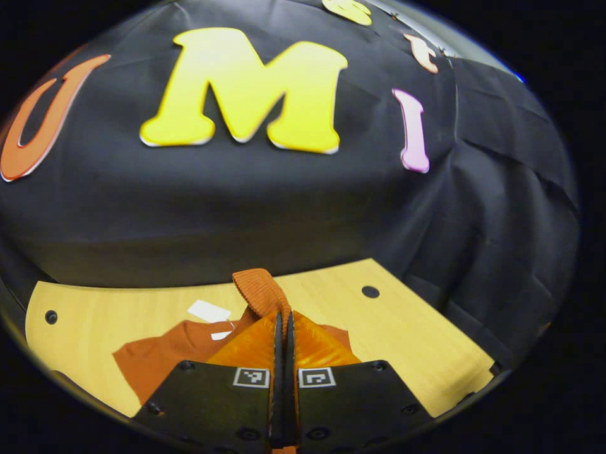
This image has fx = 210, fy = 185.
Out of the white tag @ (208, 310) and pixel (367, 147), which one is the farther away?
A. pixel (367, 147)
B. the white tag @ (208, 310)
A

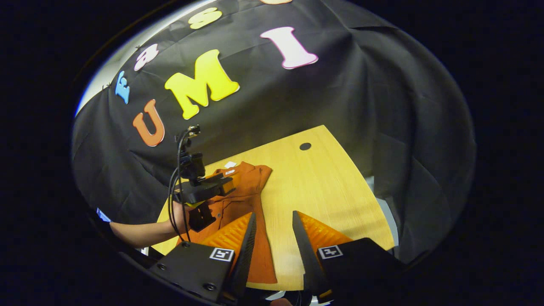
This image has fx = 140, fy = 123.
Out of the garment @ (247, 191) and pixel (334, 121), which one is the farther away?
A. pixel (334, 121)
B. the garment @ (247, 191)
A

